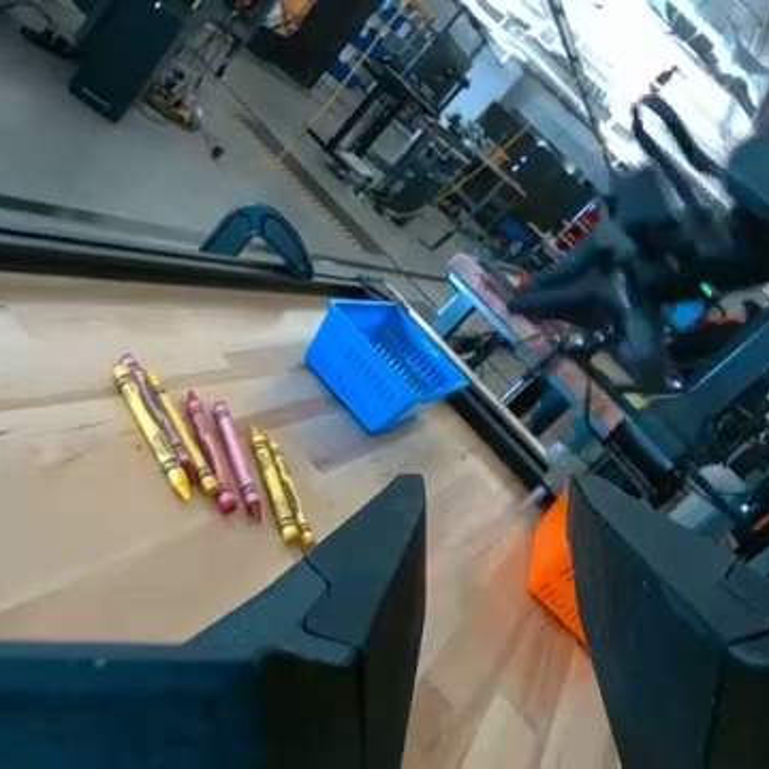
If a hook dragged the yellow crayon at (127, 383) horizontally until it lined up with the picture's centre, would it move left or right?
right

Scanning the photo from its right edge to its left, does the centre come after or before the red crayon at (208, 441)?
before

